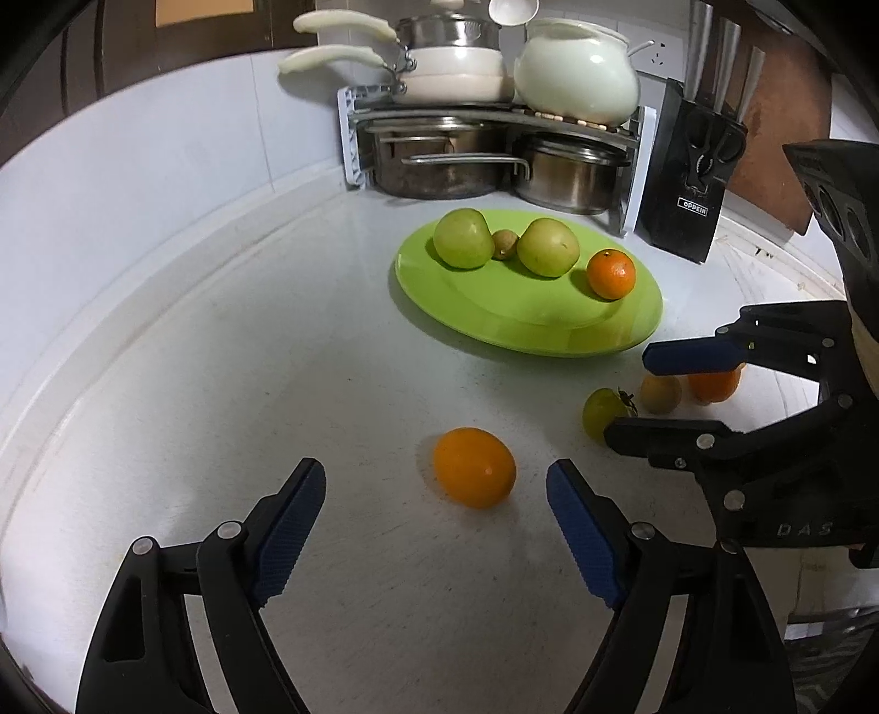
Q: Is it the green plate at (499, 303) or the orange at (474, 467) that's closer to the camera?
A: the orange
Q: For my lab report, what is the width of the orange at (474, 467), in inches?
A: 1.4 in
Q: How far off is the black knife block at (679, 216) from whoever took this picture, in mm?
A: 293 mm
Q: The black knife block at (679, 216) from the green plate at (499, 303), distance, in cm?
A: 28.5 cm
